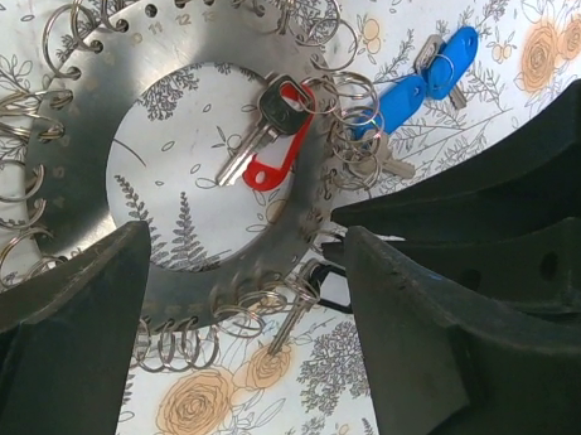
Prompt: Which way, left or right, would the blue-tagged key located at (454,59) travel in the picture if someone kicked it straight at the red-tagged key located at (264,177)?
Response: left

Prompt: After a vertical cut through the gripper's center, which piece, right or left, should I keep to get rid of the blue-tagged key located at (454,59)?
Response: left

